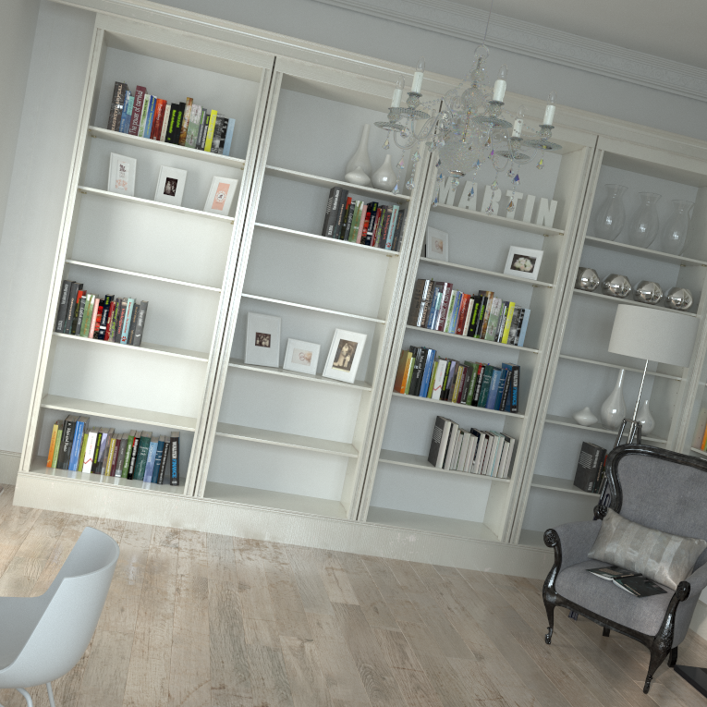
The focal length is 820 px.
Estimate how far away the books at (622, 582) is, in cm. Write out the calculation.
Endpoints: (587, 569), (666, 592)
Physical size ≈ 39.2 cm
Size in the image = √((666 - 587)² + (592 - 569)²) = 82 px
Depth = focal length · physical size / size in the image = 820 · 39.2 / 82 = 392.0 cm
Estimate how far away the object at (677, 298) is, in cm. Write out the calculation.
Endpoints: (665, 300), (693, 300)
Physical size ≈ 17.5 cm
Size in the image = 693 - 665 = 28 px
Depth = focal length · physical size / size in the image = 820 · 17.5 / 28 = 512.5 cm
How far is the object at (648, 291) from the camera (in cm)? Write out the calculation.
Endpoints: (634, 292), (663, 293)
Physical size ≈ 18.2 cm
Size in the image = √((663 - 634)² + (293 - 292)²) = 29 px
Depth = focal length · physical size / size in the image = 820 · 18.2 / 29 = 514.6 cm
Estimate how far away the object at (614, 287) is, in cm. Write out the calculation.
Endpoints: (601, 286), (632, 286)
Physical size ≈ 19.2 cm
Size in the image = 632 - 601 = 31 px
Depth = focal length · physical size / size in the image = 820 · 19.2 / 31 = 507.9 cm
